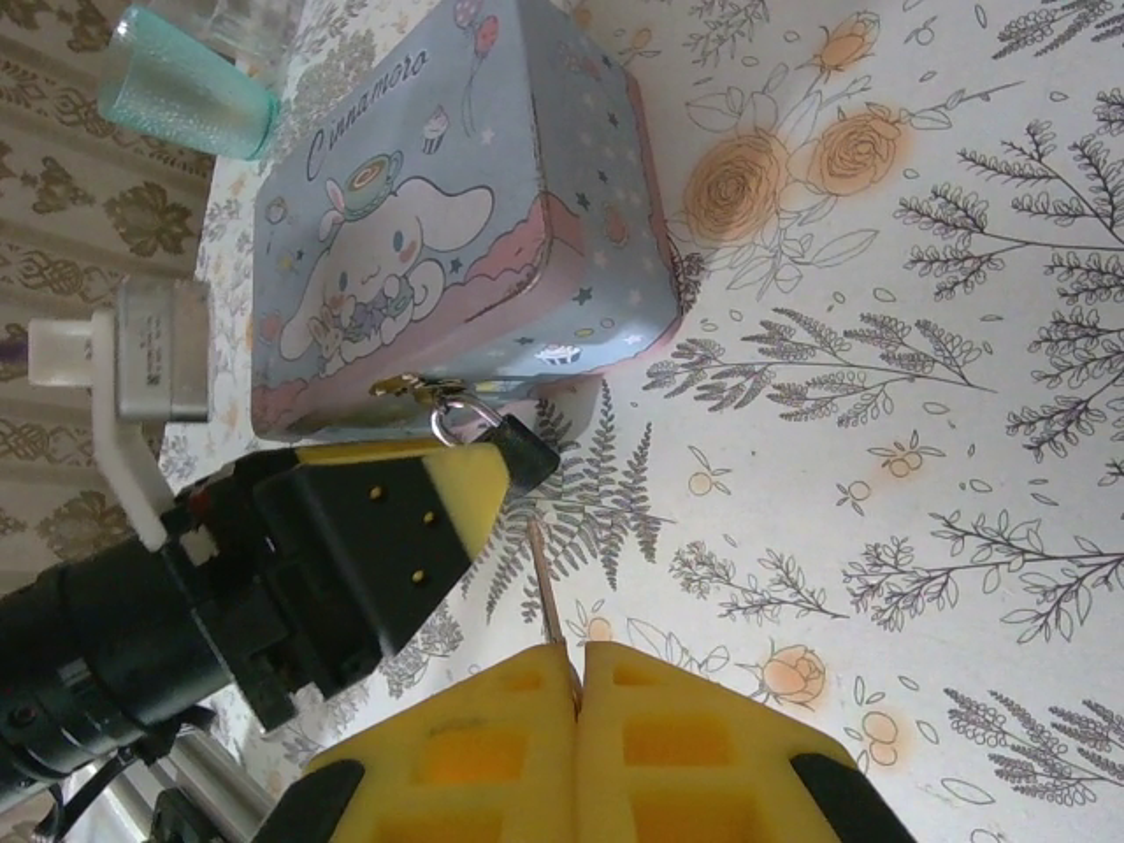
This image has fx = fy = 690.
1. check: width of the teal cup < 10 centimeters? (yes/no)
yes
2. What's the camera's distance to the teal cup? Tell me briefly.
Depth: 44.6 centimeters.
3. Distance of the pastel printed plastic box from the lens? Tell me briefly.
Close to 21.5 centimeters.
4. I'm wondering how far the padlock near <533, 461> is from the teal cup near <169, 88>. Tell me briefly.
I get 39.0 centimeters.
